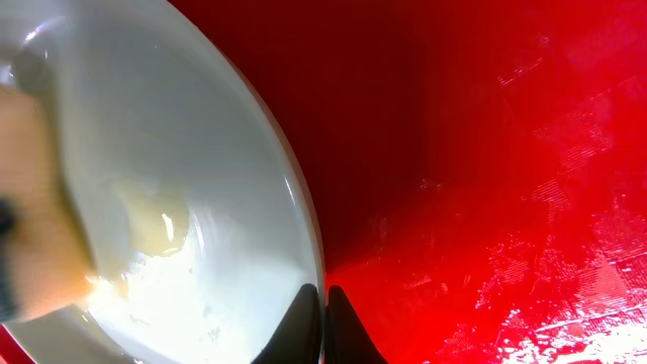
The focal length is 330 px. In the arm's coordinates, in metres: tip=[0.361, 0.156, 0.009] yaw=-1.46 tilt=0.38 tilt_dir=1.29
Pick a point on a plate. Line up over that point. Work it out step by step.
Plate: pixel (172, 134)
Where the gripper would land: (337, 272)
Offset right in the picture ≈ -0.060 m
Offset up in the picture ≈ 0.043 m
Picture right, in the arm's axes = (cos(yaw), sin(yaw)) = (cos(-1.46), sin(-1.46)) = (0.111, -0.994)
Picture up, in the arm's axes = (-sin(yaw), cos(yaw)) = (0.994, 0.111)
Move = offset right × picture right + offset up × picture up = -0.060 × (0.111, -0.994) + 0.043 × (0.994, 0.111) = (0.036, 0.064) m
Target = tip + move = (0.361, 0.156) + (0.036, 0.064) = (0.397, 0.220) m
Length of the move = √(0.036² + 0.064²) = 0.073 m
Lined up to begin with (within 0.02 m)? 0.073 ≥ 0.02, so no
